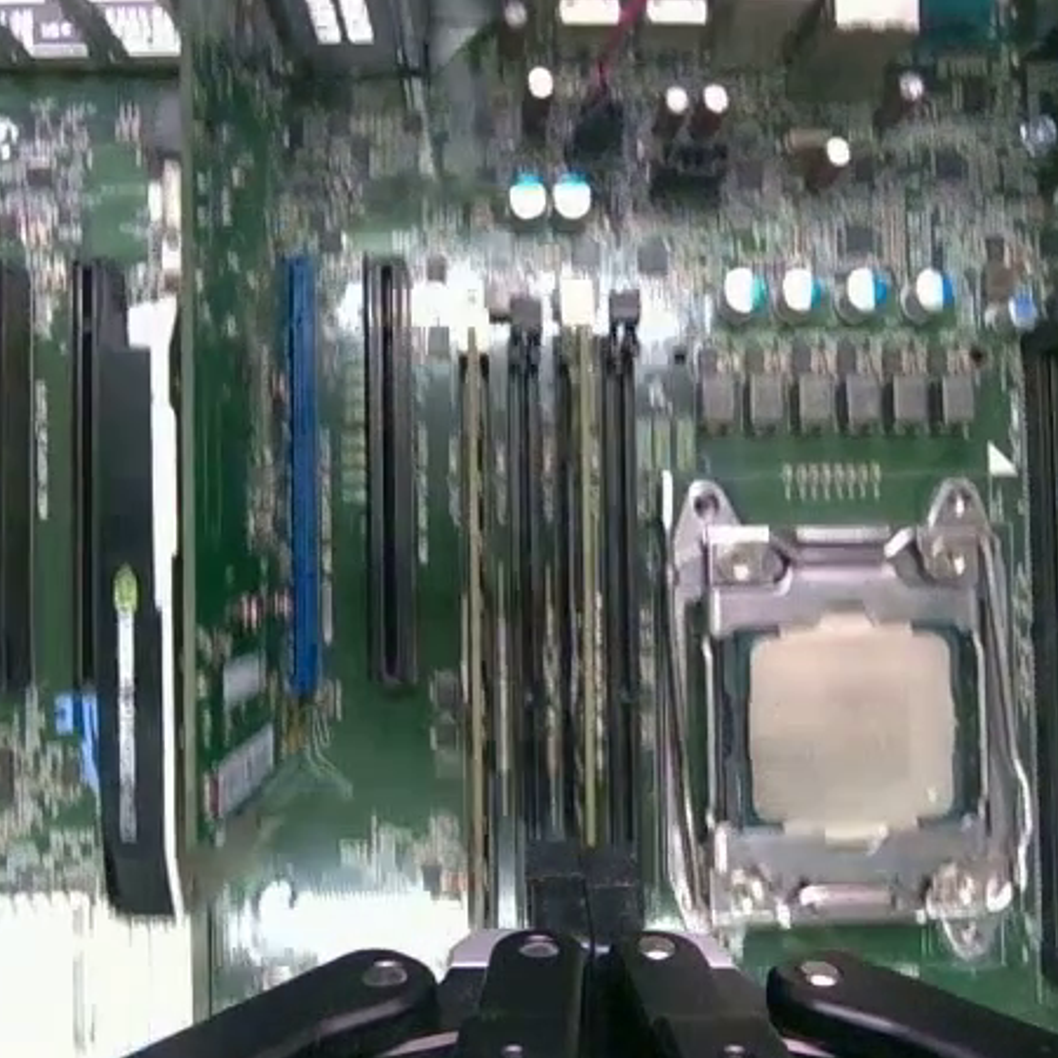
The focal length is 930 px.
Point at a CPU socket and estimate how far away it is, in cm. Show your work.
Location: (840, 650)
Endpoints: (843, 526), (852, 919)
Apparent size = sqrt((852 - 843)^2 + (919 - 526)^2) = 393 px
Physical size: about 8.3 cm
Depth = focal length * physical size / apparent size = 930 * 8.3 / 393 = 19.6 cm
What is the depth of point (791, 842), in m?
0.193
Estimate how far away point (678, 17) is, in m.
0.189
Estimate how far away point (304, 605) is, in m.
0.190
